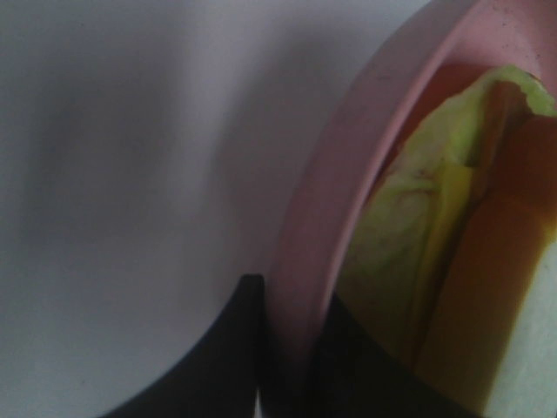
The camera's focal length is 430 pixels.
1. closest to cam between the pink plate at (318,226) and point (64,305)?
The pink plate at (318,226)
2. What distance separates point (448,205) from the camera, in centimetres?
11.2 centimetres
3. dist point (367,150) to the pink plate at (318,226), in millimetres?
17 millimetres
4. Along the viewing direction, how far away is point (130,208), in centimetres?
16.3 centimetres
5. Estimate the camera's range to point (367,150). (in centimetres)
8.0 centimetres
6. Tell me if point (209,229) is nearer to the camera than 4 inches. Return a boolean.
False
